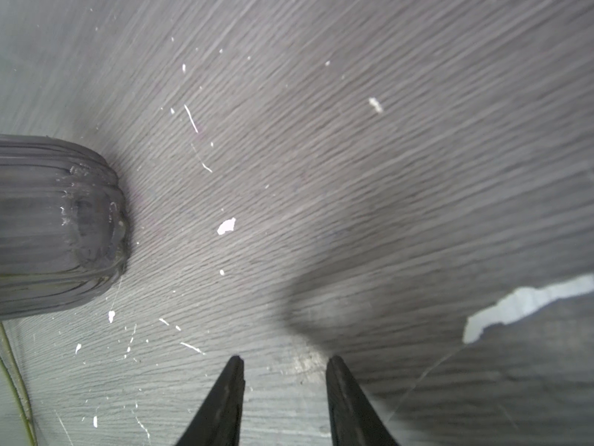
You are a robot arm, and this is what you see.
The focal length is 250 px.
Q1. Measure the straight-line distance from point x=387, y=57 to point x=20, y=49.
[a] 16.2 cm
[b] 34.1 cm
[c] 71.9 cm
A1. b

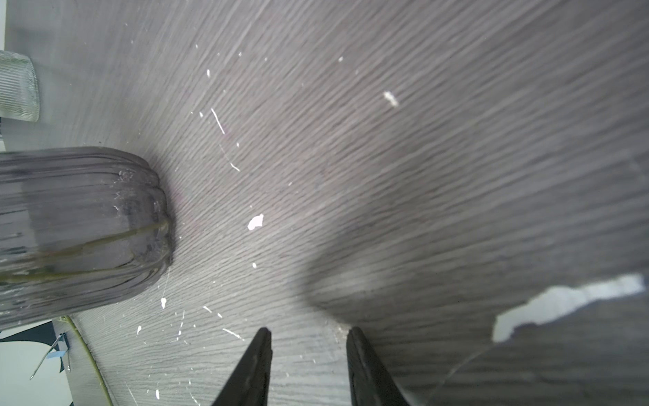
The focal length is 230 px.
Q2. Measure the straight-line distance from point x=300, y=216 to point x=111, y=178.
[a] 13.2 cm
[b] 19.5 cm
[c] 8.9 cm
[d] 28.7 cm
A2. a

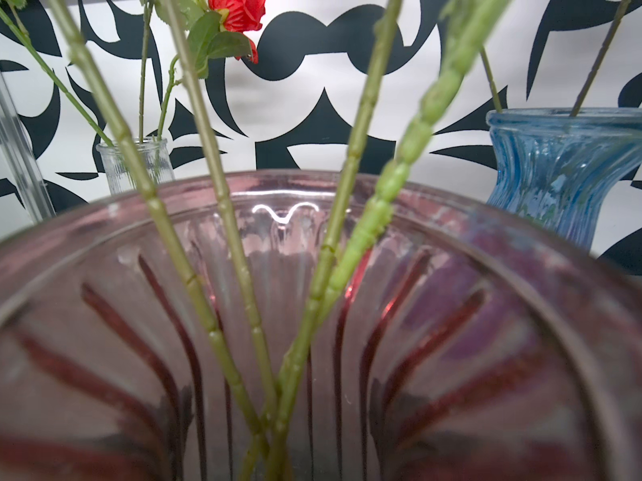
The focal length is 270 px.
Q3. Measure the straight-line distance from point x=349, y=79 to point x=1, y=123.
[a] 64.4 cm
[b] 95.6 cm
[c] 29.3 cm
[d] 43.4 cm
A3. a

